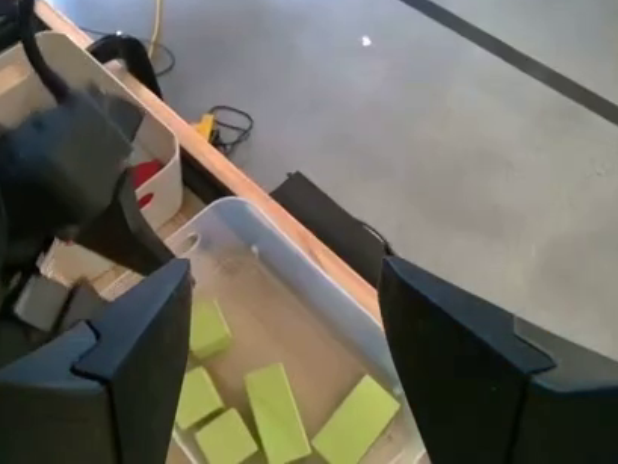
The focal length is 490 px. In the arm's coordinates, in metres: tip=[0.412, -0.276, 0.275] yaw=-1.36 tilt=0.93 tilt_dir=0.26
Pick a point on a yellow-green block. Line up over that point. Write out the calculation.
Yellow-green block: pixel (281, 428)
Going straight down, the gripper lands at: (287, 429)
Error right in the image ≈ -0.004 m
Error up in the image ≈ 0.001 m
Image right, in the arm's axes = (cos(yaw), sin(yaw)) = (cos(-1.36), sin(-1.36)) = (0.209, -0.978)
Image up, in the arm's axes = (-sin(yaw), cos(yaw)) = (0.978, 0.209)
Move = error right · image right + error up · image up = -0.004 · (0.209, -0.978) + 0.001 · (0.978, 0.209) = (0.000, 0.004) m
New position = tip + move = (0.412, -0.276) + (0.000, 0.004) = (0.412, -0.272) m
Length of the move = √(0.000² + 0.004²) = 0.004 m
Lined up already (within 0.02 m)? 0.004 < 0.02, so yes
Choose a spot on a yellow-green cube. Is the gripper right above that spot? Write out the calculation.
Yellow-green cube: pixel (224, 439)
Going straight down, the gripper lands at: (287, 429)
Error right in the image ≈ -0.041 m
Error up in the image ≈ -0.007 m
Image right, in the arm's axes = (cos(yaw), sin(yaw)) = (cos(-1.36), sin(-1.36)) = (0.209, -0.978)
Image up, in the arm's axes = (-sin(yaw), cos(yaw)) = (0.978, 0.209)
Move = error right · image right + error up · image up = -0.041 · (0.209, -0.978) + (-0.007) · (0.978, 0.209) = (-0.015, 0.039) m
New position = tip + move = (0.412, -0.276) + (-0.015, 0.039) = (0.397, -0.237) m
Length of the move = √((-0.015)² + 0.039²) = 0.042 m
Lined up (within 0.02 m)? 0.042 ≥ 0.02, so no
